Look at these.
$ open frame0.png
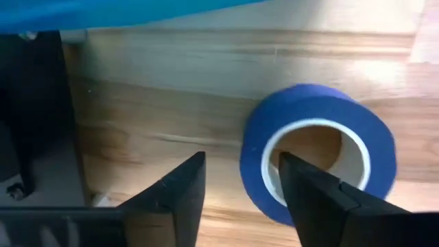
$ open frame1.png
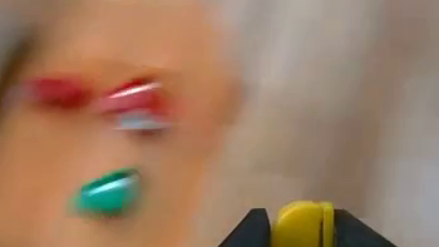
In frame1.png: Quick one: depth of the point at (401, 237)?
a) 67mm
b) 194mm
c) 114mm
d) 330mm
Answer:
b)
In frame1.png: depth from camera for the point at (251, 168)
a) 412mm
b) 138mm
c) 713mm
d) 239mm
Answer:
d)
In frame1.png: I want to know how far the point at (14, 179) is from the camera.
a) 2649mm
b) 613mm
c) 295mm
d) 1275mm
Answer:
c)
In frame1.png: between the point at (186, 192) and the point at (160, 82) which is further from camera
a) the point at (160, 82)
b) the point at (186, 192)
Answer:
a)
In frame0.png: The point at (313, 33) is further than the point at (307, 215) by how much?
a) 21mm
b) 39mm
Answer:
a)
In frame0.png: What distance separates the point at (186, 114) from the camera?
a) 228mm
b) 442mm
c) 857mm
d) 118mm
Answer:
d)
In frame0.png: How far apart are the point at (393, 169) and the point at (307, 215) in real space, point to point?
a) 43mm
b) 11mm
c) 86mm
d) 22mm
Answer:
a)
